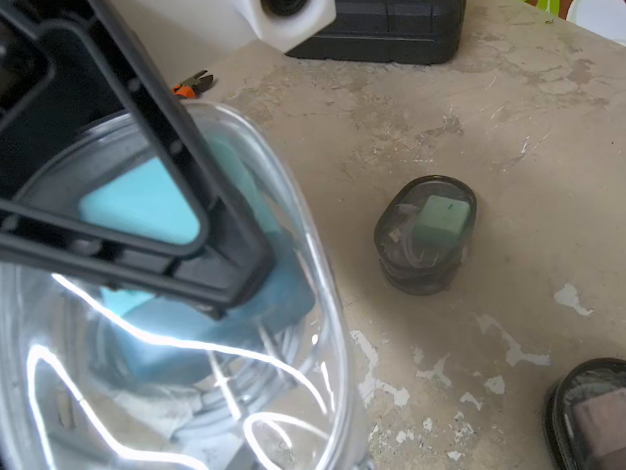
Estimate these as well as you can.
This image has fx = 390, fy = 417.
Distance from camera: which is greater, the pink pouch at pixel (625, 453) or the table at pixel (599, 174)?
table
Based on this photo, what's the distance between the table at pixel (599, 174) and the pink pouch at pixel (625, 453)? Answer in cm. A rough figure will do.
26
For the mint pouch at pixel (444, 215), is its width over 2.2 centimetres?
Yes
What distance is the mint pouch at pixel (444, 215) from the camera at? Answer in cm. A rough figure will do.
34
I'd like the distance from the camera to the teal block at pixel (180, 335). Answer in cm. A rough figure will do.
8
